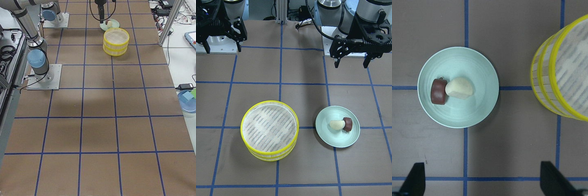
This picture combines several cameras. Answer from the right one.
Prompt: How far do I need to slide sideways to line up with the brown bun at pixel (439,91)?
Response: left by 7.8 centimeters

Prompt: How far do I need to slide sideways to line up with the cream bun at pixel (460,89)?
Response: left by 2.7 centimeters

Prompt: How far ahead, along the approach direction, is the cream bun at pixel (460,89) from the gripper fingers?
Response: 28.0 centimeters

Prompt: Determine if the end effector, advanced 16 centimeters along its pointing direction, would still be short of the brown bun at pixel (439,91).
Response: yes

